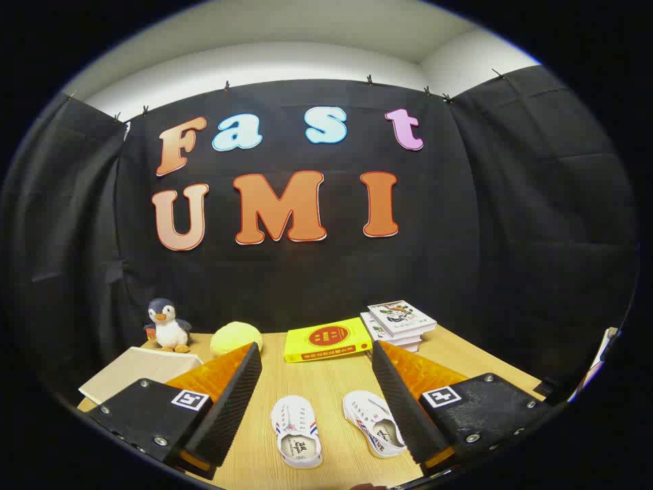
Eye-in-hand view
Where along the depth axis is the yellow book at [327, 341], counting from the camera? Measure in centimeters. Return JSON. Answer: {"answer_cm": 61.2}
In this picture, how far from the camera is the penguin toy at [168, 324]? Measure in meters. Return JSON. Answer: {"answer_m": 0.554}
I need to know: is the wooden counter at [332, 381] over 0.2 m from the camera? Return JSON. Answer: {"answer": true}
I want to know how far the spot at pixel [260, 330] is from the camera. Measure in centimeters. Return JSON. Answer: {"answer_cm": 86.7}
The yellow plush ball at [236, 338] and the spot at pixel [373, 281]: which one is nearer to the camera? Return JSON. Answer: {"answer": "yellow plush ball at [236, 338]"}
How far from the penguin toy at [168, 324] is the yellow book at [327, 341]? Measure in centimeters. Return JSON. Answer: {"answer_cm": 52.9}
